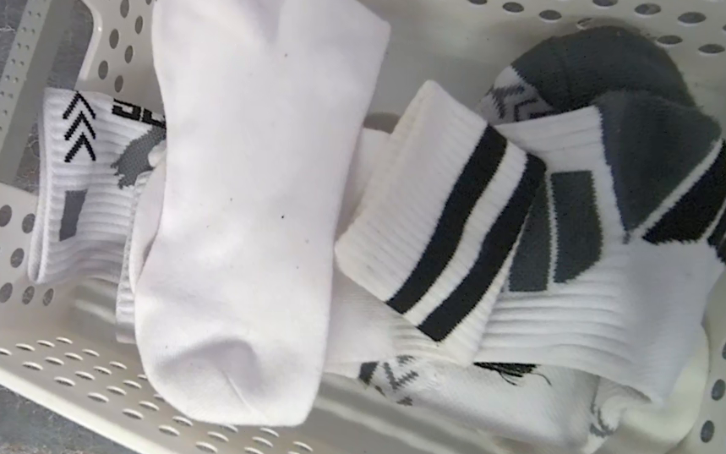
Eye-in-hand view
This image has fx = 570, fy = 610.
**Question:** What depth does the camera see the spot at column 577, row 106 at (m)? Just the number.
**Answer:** 0.239

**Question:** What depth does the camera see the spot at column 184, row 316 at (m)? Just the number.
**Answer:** 0.194

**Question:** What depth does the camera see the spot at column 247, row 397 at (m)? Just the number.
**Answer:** 0.182

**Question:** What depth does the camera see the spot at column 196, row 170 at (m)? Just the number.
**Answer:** 0.204

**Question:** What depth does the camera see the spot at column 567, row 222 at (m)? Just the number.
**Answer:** 0.220

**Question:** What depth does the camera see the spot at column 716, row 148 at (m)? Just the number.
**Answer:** 0.223

